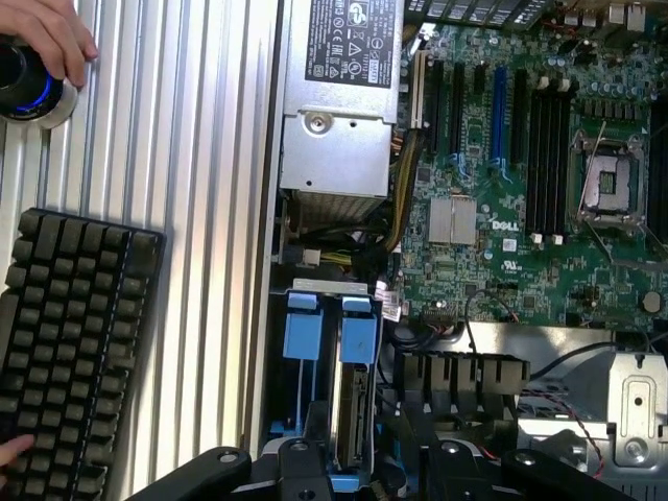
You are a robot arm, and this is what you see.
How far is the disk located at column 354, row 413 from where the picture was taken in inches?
9.7 inches
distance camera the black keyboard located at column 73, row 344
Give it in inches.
13.8 inches
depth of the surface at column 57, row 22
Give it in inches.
13.6 inches
